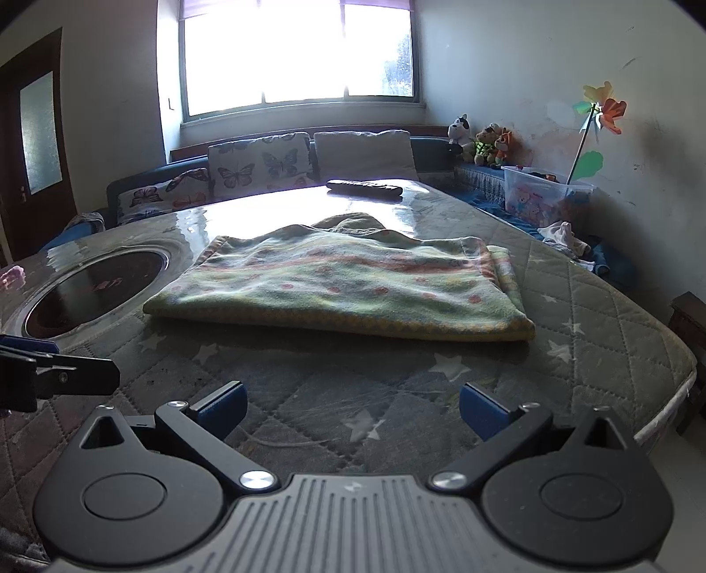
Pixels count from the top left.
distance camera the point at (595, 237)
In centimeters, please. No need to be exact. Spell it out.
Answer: one hundred eighteen centimetres
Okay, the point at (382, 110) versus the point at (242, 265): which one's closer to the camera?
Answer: the point at (242, 265)
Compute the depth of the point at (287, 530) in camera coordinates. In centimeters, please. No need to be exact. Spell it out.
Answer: four centimetres
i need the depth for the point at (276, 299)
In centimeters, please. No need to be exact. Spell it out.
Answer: twenty-four centimetres
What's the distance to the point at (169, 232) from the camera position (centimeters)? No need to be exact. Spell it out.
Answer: forty-nine centimetres
